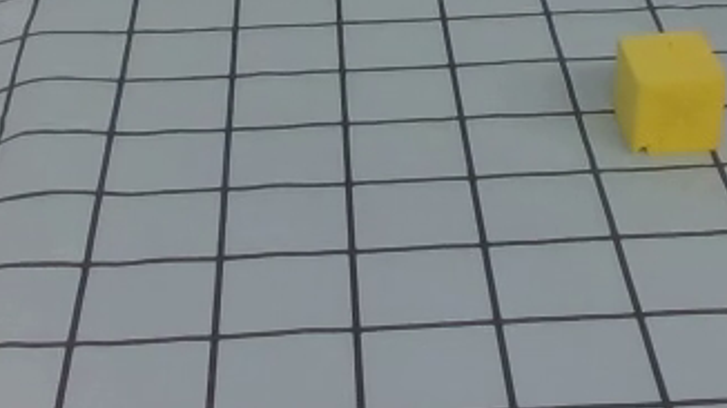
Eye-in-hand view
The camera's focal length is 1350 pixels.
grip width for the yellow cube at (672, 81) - 0.04 m
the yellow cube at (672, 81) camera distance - 0.49 m
